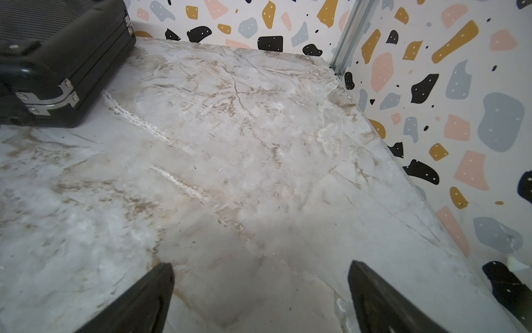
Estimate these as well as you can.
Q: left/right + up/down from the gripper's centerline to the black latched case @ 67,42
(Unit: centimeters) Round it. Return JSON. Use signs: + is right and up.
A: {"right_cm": -19, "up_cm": 11}
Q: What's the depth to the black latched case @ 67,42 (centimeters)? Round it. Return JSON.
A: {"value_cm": 18}
